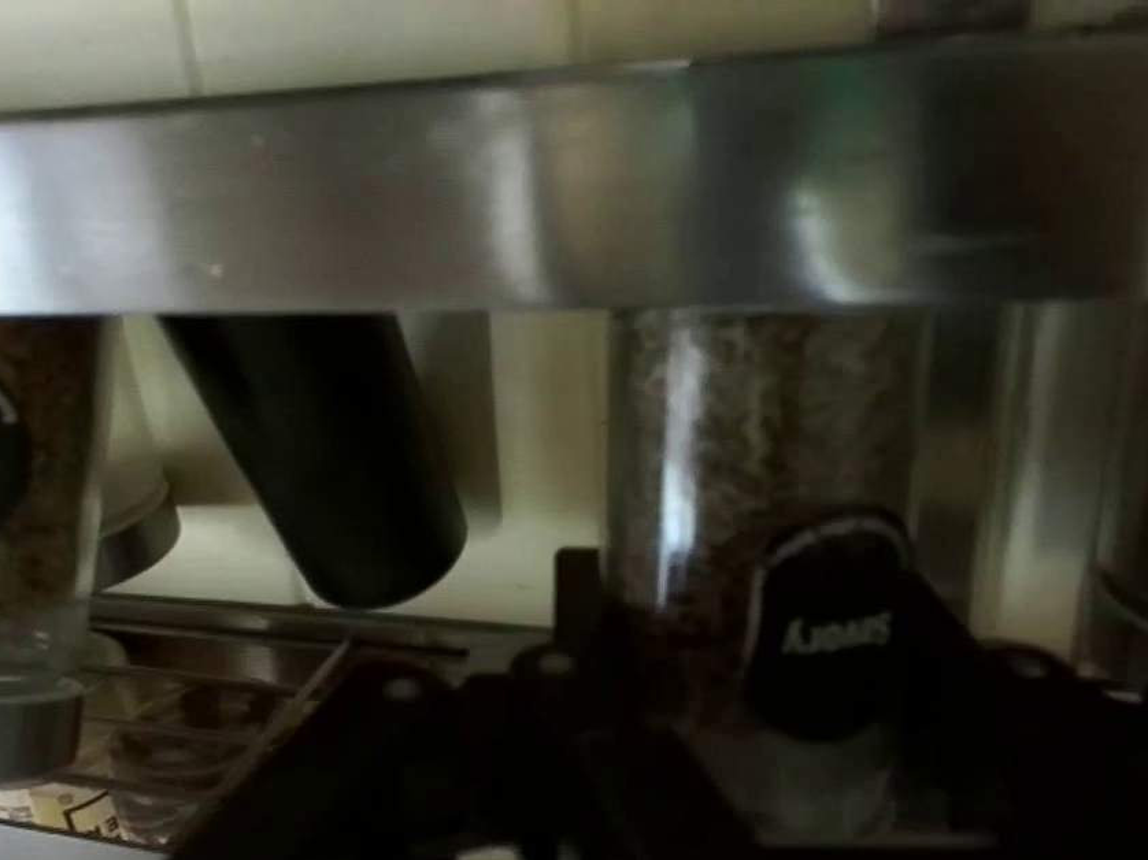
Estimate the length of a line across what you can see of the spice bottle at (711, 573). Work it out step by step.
Real size ≈ 4.0 cm
Edges: (605, 570), (898, 580)
Apparent size = √((898 - 605)² + (580 - 570)²) = 293 px
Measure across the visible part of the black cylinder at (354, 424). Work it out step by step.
Real size ≈ 3.6 cm
Edges: (249, 477), (420, 391)
Apparent size = √((420 - 249)² + (477 - 391)²) = 191 px
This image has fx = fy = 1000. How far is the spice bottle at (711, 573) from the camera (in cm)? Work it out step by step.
Depth = focal length · real size / apparent size = 1000 · 4.0 / 293 = 13.7 cm
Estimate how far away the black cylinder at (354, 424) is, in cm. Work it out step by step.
Depth = focal length · real size / apparent size = 1000 · 3.6 / 191 = 18.8 cm
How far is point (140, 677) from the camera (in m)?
0.254
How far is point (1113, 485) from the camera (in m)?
0.159
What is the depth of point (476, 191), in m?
0.112
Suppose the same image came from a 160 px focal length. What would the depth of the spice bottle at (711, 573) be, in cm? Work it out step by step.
Depth = focal length · real size / apparent size = 160 · 4.0 / 293 = 2.2 cm
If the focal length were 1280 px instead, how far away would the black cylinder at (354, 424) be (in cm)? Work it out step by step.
Depth = focal length · real size / apparent size = 1280 · 3.6 / 191 = 24.1 cm
